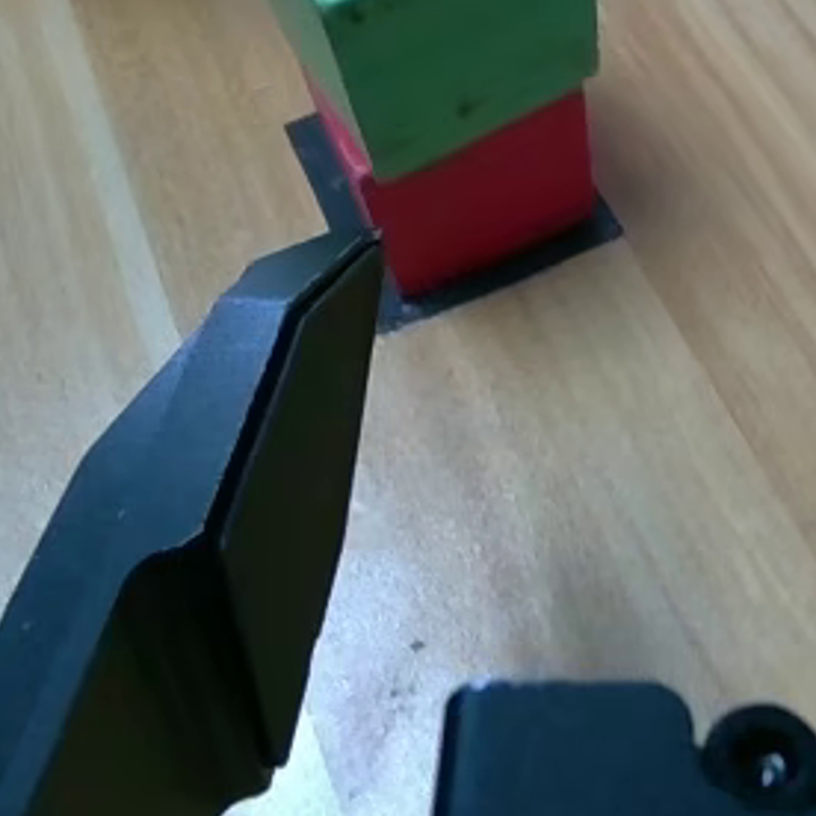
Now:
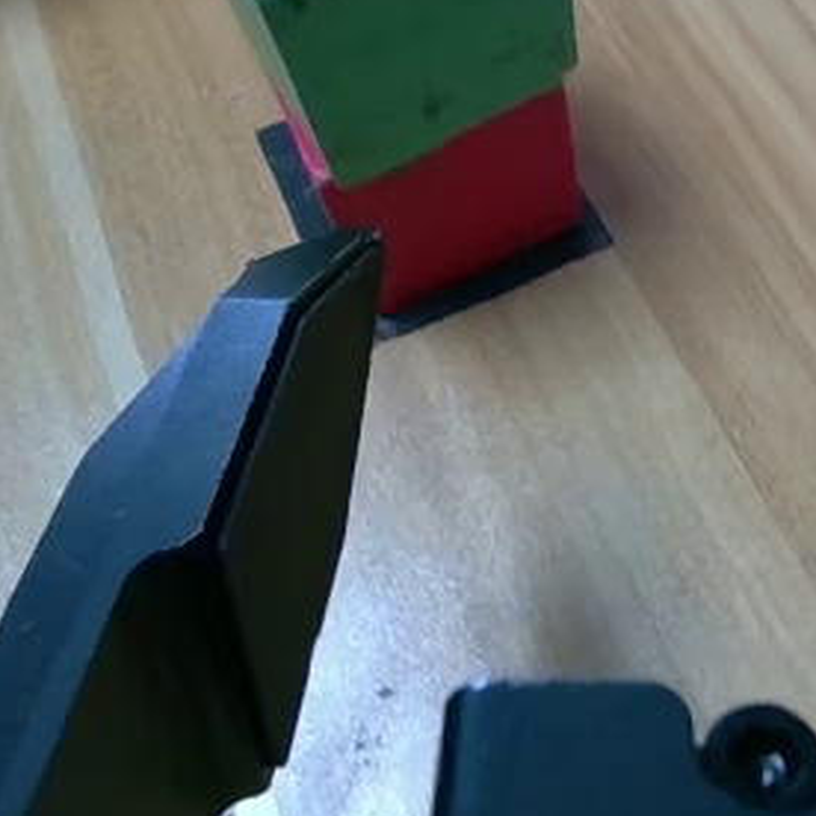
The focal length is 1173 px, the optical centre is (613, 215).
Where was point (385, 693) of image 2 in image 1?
[417, 645]
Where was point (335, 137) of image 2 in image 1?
[379, 135]
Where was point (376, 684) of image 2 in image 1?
[409, 637]
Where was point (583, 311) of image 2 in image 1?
[596, 297]
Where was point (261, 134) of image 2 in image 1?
[290, 127]
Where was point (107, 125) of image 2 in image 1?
[143, 117]
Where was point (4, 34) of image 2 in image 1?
[40, 28]
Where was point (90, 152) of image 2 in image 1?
[126, 143]
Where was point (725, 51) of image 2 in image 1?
[727, 54]
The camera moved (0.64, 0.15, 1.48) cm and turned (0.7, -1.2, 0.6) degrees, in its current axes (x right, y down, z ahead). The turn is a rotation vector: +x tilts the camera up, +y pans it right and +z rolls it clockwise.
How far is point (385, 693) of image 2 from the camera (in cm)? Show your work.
In image 1: (417, 645)
Lens distortion: small
With the camera's turn undone = (417, 645) rotated by (-0.7, 1.2, -0.6) degrees = (446, 662)
Parallax in x = 446 - 385 = 61 px
Pixels from centre = 446 - 613 = -167 px
Depth = (focal length · move right - pixels from centre · move ahead) / parallax = (1173 · 0.64 - (-167) · 1.48) / 61 = (750.72 - (-247.16)) / 61 = 997.88 / 61 = 16.4 cm
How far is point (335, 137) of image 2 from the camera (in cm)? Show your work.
In image 1: (379, 135)
Lens distortion: small
With the camera's turn undone = (379, 135) rotated by (-0.7, 1.2, -0.6) degrees = (404, 152)
Parallax in x = 404 - 335 = 69 px
Pixels from centre = 404 - 613 = -209 px
Depth = (focal length · move right - pixels from centre · move ahead) / parallax = (1173 · 0.64 - (-209) · 1.48) / 69 = (750.72 - (-309.32)) / 69 = 1060.04 / 69 = 15.4 cm
